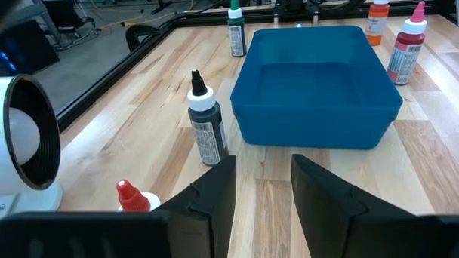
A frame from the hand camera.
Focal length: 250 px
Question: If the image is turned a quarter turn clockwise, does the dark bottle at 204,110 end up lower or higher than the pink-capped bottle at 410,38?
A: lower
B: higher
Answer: B

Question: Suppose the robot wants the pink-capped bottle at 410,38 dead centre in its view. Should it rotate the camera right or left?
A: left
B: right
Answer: B

